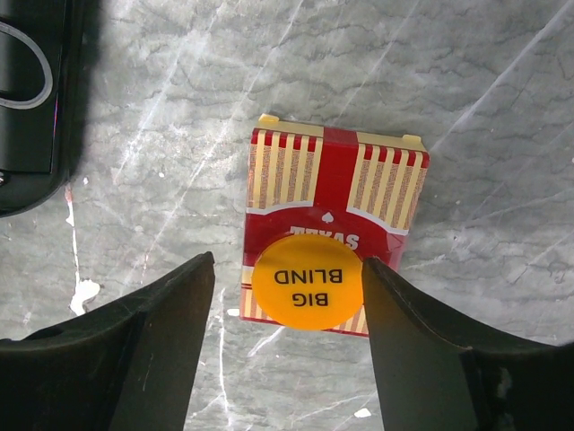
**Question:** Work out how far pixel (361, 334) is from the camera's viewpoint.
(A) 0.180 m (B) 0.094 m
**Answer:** A

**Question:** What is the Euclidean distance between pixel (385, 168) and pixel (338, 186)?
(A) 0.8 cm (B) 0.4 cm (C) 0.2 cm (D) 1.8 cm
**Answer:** D

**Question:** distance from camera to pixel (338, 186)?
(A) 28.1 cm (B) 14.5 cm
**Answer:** B

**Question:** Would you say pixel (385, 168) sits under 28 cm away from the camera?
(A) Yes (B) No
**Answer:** A

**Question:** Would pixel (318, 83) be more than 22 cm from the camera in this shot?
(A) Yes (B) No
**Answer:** B

